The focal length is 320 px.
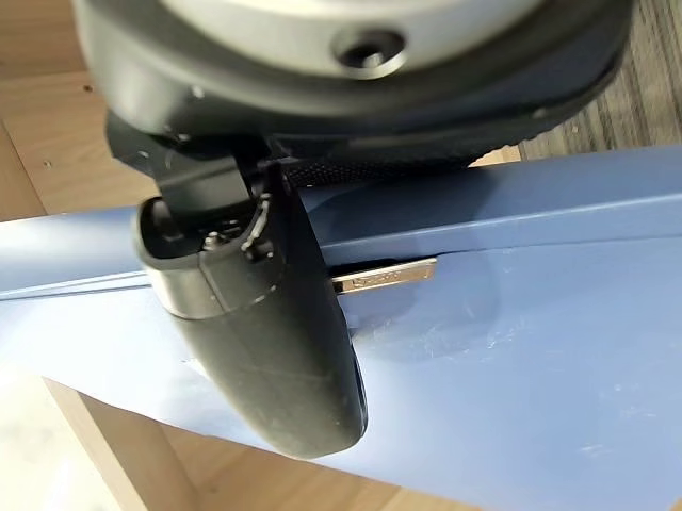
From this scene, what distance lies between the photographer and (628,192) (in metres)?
0.085

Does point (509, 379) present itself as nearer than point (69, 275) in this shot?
No

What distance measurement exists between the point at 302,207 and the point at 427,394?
110mm

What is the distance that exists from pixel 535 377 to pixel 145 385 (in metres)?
0.167

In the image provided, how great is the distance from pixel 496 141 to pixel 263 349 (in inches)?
2.37

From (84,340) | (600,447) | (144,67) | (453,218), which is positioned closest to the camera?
(144,67)

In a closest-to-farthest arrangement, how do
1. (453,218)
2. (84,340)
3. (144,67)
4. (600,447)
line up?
(144,67) → (453,218) → (84,340) → (600,447)

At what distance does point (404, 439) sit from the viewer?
17.0 cm

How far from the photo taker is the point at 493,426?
15.5 centimetres

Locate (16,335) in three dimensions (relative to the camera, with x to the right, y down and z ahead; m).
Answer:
(-0.124, 0.026, 0.122)

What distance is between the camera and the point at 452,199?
9.4 centimetres

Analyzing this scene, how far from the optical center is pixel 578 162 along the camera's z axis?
3.82 inches

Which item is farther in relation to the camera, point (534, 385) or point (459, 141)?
point (534, 385)

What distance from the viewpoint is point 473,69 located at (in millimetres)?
46

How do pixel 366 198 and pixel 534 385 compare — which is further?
pixel 534 385

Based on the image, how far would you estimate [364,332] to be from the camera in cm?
11.9

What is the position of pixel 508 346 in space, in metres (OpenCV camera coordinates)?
(0.062, 0.029, 0.119)

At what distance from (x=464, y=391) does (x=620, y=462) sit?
0.112 metres

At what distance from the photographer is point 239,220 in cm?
6.2

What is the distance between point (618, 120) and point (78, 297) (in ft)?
2.455

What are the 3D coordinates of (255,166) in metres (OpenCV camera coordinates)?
(-0.016, -0.019, 0.062)

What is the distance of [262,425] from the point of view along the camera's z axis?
75mm

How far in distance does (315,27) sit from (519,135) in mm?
43
